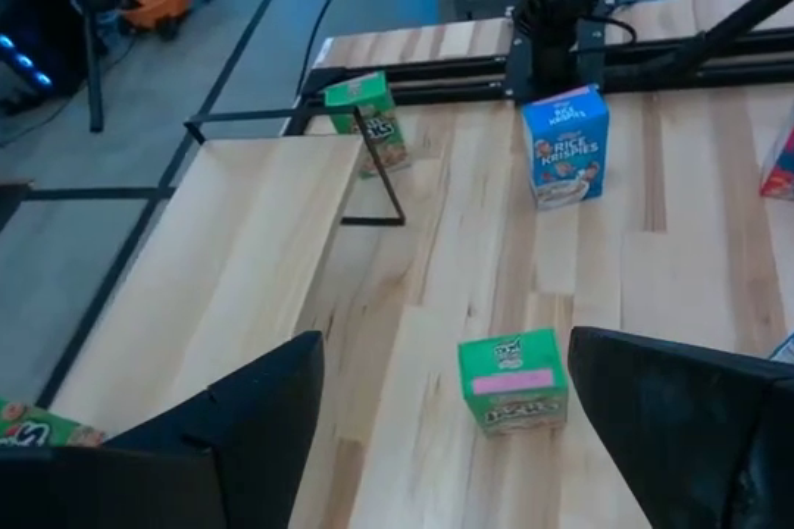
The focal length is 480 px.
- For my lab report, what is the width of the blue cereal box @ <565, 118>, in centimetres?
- 7.3 centimeters
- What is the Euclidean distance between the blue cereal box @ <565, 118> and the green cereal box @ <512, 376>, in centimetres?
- 25.9 centimeters
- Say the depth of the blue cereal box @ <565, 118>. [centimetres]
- 44.7 centimeters
